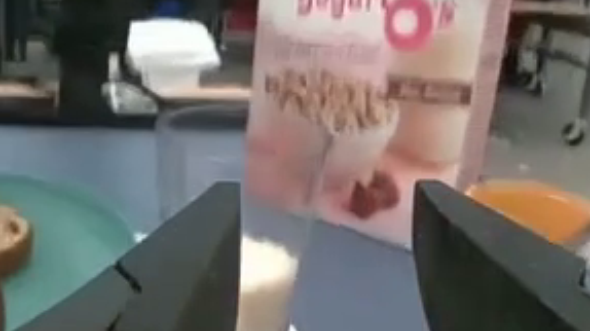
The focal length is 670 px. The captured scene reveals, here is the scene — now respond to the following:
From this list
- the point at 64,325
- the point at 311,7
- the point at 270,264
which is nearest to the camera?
the point at 64,325

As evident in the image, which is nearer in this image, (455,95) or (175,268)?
(175,268)

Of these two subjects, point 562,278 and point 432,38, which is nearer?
point 562,278

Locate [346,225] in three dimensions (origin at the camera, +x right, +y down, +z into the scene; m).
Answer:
(0.042, 0.048, 0.565)

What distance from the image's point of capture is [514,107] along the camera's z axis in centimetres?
426.0

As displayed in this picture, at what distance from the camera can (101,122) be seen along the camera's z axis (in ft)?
2.40

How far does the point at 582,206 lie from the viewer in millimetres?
400

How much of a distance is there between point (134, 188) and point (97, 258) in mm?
155

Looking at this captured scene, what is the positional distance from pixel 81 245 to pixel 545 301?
0.43 m

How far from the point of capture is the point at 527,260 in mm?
78

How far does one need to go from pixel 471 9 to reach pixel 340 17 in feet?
0.35

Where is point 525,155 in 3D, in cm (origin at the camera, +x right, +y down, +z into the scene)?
(115.6, -6.1, 341.7)

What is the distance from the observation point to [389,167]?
0.53 metres

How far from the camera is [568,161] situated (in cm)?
338.7

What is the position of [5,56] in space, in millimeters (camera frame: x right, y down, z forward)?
(-1226, -459, 2686)

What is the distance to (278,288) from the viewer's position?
0.32 metres

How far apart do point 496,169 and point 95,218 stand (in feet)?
9.57

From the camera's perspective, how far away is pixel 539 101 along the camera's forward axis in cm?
442.6

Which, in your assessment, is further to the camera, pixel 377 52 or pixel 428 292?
pixel 377 52

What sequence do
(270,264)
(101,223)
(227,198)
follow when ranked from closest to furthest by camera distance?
1. (227,198)
2. (270,264)
3. (101,223)

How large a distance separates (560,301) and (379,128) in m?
0.46

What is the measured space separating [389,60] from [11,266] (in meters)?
0.31

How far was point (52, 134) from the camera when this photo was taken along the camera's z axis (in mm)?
693
